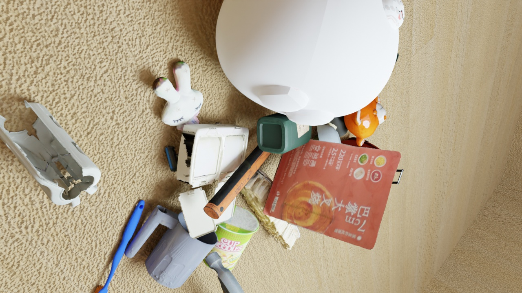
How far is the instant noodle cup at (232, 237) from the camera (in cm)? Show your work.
Edges: (253, 214), (222, 263)
Physical size ≈ 11.6 cm
Size in the image = √((253 - 222)² + (263 - 214)²) = 58 px
Focal length ≈ 370 px
Depth = focal length × physical size / size in the image = 370 × 11.6 / 58 = 74.0 cm
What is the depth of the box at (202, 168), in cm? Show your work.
Edges: (215, 123), (196, 237)
Physical size ≈ 19.8 cm
Size in the image = √((215 - 196)² + (237 - 123)²) = 116 px
Depth = focal length × physical size / size in the image = 370 × 19.8 / 116 = 63.2 cm
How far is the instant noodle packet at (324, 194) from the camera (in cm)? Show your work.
Edges: (278, 167), (387, 202)
Physical size ≈ 20.0 cm
Size in the image = √((387 - 278)² + (202 - 167)²) = 114 px
Depth = focal length × physical size / size in the image = 370 × 20.0 / 114 = 64.9 cm
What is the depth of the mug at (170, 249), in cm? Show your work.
Edges: (212, 231), (171, 288)
Physical size ≈ 12.0 cm
Size in the image = √((212 - 171)² + (288 - 231)²) = 70 px
Depth = focal length × physical size / size in the image = 370 × 12.0 / 70 = 63.4 cm
